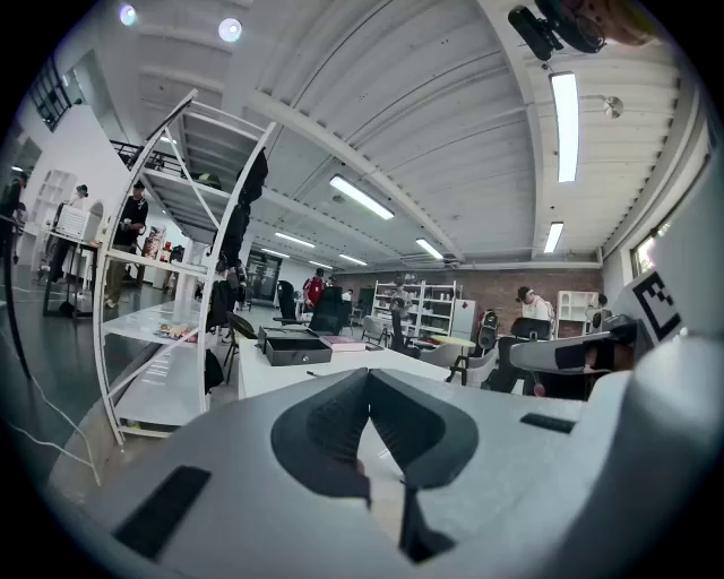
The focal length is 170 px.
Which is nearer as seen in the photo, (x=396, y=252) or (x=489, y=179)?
(x=489, y=179)

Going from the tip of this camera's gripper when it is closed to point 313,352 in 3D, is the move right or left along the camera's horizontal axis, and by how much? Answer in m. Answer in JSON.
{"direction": "left", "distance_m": 0.193}

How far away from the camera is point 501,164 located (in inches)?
57.82

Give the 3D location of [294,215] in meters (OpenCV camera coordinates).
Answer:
(-1.611, -1.660, 3.639)

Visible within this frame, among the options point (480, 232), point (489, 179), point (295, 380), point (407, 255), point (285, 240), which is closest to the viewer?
point (295, 380)

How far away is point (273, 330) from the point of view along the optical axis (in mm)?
689

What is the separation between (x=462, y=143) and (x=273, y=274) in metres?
4.739

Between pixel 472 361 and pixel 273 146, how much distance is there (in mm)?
3574

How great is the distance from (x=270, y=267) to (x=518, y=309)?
6.570m

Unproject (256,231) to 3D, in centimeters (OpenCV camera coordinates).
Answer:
(-301.7, -155.7, 419.7)

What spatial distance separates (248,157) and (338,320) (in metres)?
1.507

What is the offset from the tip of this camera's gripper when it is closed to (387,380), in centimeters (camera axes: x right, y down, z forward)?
(0.5, 0.1, -1.9)

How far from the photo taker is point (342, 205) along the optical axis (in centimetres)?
322.1

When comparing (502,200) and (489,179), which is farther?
(502,200)

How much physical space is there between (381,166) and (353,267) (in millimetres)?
3563

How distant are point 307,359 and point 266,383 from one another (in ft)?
0.642

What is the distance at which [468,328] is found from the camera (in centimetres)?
379.5

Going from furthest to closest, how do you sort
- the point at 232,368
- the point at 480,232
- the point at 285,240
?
the point at 285,240 > the point at 480,232 > the point at 232,368

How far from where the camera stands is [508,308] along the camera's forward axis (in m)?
3.593

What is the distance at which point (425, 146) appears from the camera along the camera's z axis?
62.78 inches

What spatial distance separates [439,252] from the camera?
393.7 centimetres

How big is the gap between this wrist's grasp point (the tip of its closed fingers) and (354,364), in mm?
629

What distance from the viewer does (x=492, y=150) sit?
4.408ft

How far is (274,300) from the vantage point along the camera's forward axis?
421.2 centimetres

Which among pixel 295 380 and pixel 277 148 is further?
pixel 277 148

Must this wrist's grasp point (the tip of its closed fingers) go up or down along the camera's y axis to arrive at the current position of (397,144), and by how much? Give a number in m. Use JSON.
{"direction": "up", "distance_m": 1.744}

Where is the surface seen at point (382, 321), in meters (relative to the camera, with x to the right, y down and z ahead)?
(0.372, 0.695, 3.327)
